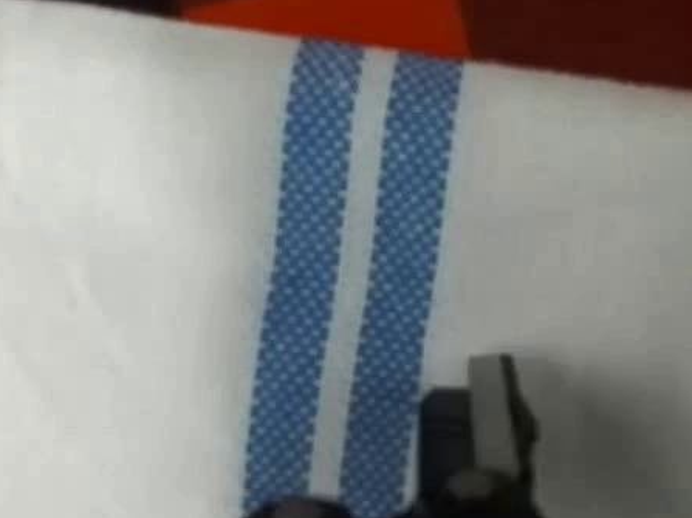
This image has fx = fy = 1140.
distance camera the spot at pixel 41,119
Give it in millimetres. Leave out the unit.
175

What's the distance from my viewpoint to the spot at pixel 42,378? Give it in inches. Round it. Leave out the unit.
7

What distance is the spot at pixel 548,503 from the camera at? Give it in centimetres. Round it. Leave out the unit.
17

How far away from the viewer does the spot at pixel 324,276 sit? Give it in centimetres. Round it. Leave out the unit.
17

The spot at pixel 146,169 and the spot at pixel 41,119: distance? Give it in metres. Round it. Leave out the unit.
0.02

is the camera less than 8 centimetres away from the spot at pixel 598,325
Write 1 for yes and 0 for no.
0

